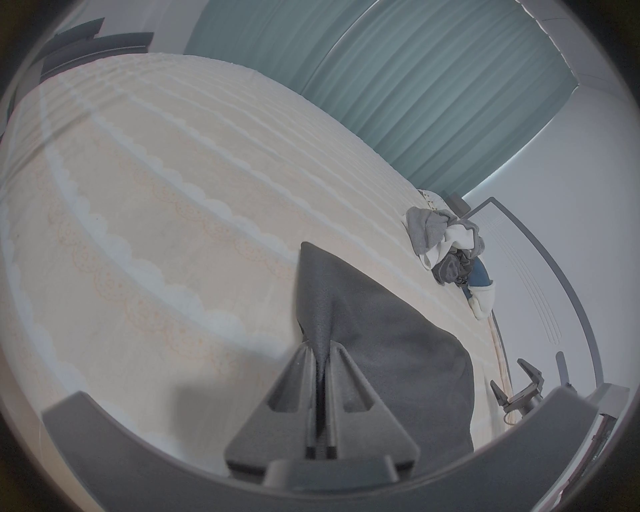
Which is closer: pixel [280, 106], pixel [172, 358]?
pixel [172, 358]

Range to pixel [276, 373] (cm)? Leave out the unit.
9.1

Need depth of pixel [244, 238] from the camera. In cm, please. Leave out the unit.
13.0

